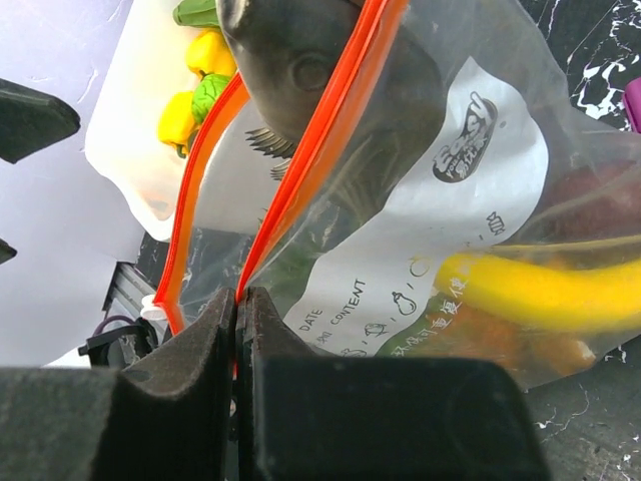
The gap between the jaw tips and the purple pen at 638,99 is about 0.301 m.
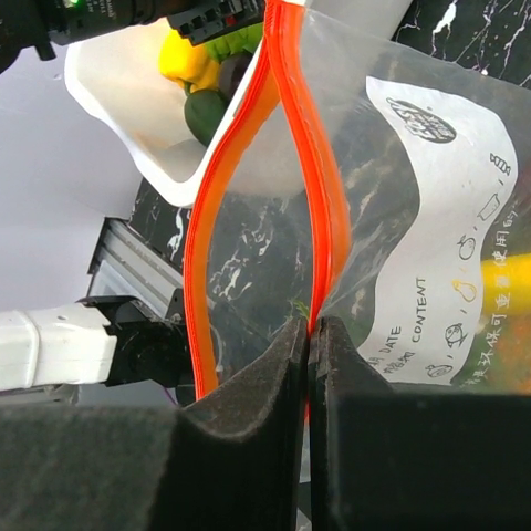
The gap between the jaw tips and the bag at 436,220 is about 0.057 m.
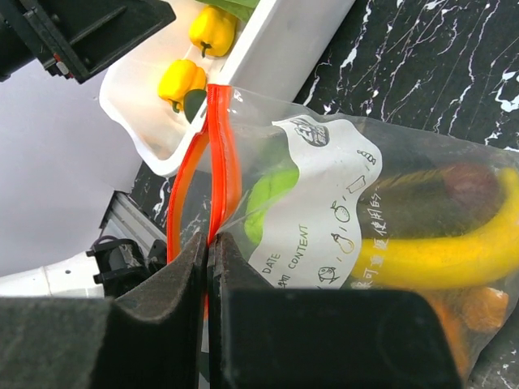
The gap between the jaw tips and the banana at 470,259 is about 0.178 m.
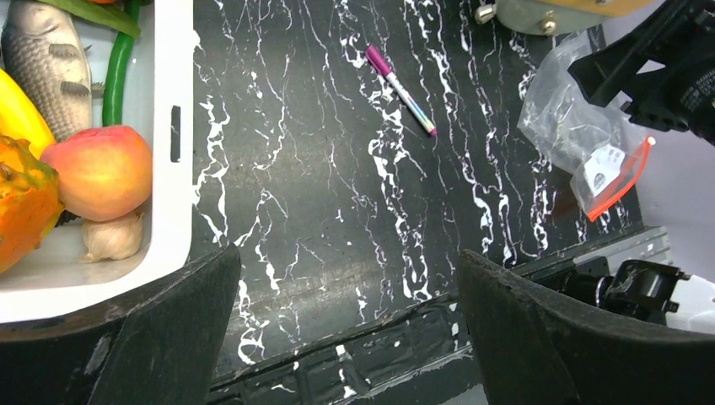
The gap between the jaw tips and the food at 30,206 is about 0.199 m.
